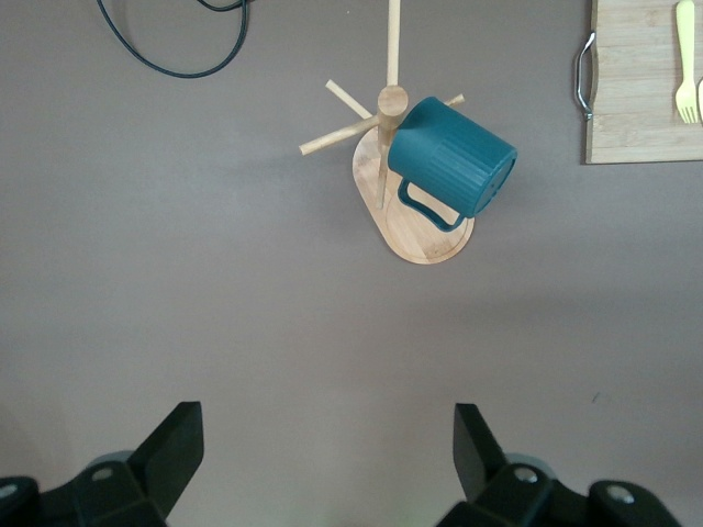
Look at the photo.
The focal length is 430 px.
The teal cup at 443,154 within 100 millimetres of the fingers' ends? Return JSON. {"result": false}
